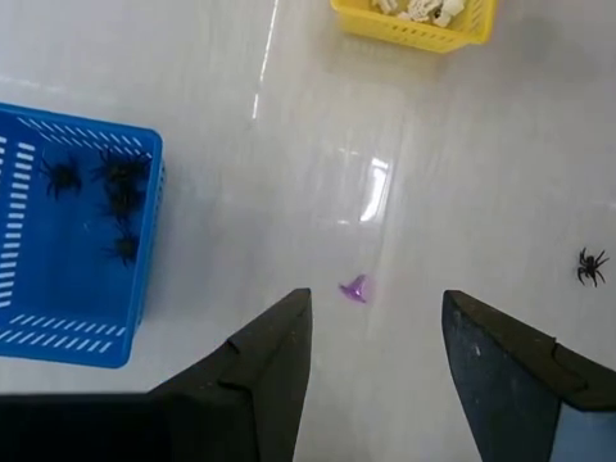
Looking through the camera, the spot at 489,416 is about 7.8 cm away.
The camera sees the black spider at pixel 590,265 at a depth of 34.1 cm.
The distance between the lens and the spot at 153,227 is 28.5 cm.
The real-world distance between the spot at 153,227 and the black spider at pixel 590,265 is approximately 35.4 cm.
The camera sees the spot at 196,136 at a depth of 32.7 cm.
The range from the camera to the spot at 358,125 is 33.2 cm.
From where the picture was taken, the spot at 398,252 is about 33.5 cm away.
